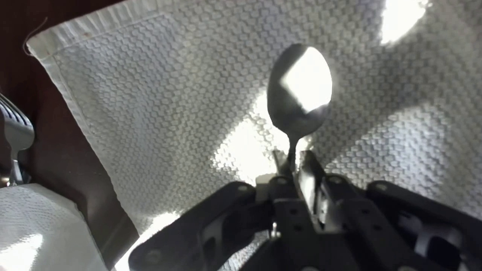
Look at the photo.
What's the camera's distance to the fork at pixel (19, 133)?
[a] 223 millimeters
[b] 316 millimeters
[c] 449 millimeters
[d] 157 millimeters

a

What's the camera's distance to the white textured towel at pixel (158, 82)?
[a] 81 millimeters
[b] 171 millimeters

b

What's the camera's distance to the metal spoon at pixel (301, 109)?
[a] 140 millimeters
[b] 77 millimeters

a

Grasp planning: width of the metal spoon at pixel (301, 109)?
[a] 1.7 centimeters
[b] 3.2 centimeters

b

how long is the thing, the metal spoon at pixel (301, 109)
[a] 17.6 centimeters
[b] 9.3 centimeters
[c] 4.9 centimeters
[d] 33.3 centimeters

c

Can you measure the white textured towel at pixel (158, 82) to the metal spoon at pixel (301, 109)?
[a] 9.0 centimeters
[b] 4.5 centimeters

a

